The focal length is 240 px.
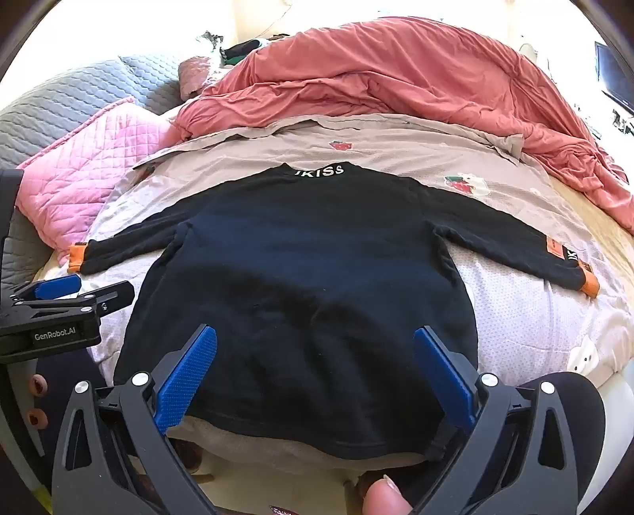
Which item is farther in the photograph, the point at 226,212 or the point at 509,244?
the point at 226,212

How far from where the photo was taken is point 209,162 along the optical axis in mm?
543

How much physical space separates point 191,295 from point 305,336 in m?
0.147

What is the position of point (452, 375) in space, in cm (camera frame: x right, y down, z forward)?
(5.0, 4.2, 7.1)

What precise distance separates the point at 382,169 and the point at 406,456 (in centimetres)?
46.2

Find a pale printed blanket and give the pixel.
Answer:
[534, 317]

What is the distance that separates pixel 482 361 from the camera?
0.189m

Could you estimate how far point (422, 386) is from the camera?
178mm

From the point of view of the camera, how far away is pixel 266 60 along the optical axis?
1.898ft

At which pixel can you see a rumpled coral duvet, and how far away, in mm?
[396,75], 555 mm

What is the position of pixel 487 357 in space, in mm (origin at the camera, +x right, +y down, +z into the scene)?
(178, 99, 190)

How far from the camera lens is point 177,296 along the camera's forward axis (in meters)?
0.260

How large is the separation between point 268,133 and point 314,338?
61.2 centimetres

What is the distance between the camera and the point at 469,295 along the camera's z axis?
9.31 inches

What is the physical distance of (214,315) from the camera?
0.246 m

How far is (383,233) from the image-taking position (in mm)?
318

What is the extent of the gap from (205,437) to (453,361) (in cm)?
24.0

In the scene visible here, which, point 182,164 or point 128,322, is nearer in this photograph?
point 128,322

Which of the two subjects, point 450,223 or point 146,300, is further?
point 450,223
